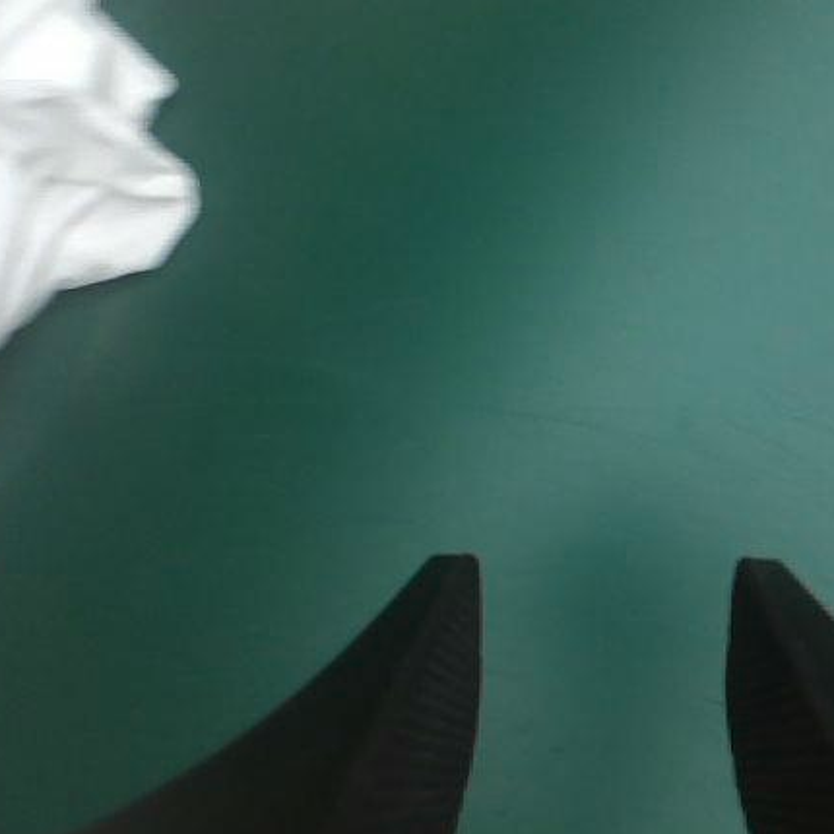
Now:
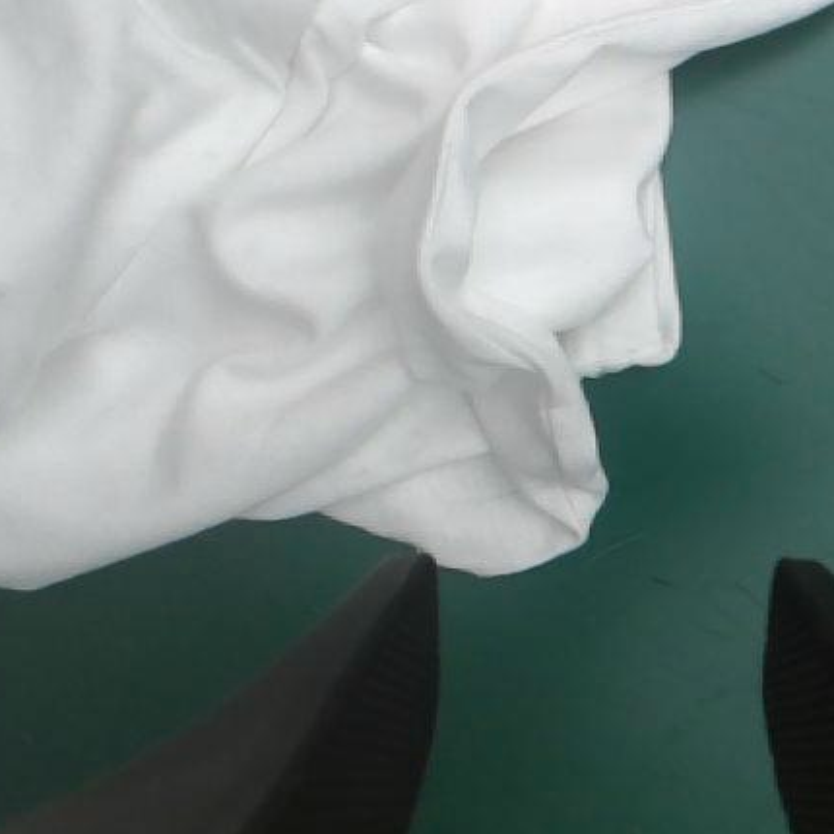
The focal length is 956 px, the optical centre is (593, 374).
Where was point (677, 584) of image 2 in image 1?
[566, 745]
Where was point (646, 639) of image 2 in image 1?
[551, 790]
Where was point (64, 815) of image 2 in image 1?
on the gripper
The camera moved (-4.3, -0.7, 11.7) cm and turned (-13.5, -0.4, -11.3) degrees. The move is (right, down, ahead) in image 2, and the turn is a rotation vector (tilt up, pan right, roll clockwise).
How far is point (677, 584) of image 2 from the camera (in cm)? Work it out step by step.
Same point in image 1: (566, 745)
Lens distortion: small
Without the rotation = (566, 745) rotated by (13.5, 0.4, 11.3) degrees = (527, 494)
Parallax in x = 527 − 677 = -150 px
Pixels from centre = 527 − 593 = -66 px
Depth = (focal length × move right − pixels from centre × move ahead) ÷ parallax = (956 × (-4.3) − (-66) × 11.7) ÷ (-150) = (-4110.8 − (-772.2)) ÷ (-150) = -3338.6 ÷ (-150) = 22.3 cm
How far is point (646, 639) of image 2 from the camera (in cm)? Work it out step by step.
Same point in image 1: (551, 790)
Lens distortion: small
Without the rotation = (551, 790) rotated by (13.5, 0.4, 11.3) degrees = (506, 530)
Parallax in x = 506 − 646 = -140 px
Pixels from centre = 506 − 593 = -87 px
Depth = (focal length × move right − pixels from centre × move ahead) ÷ parallax = (956 × (-4.3) − (-87) × 11.7) ÷ (-140) = (-4110.8 − (-1017.9)) ÷ (-140) = -3092.9 ÷ (-140) = 22.1 cm
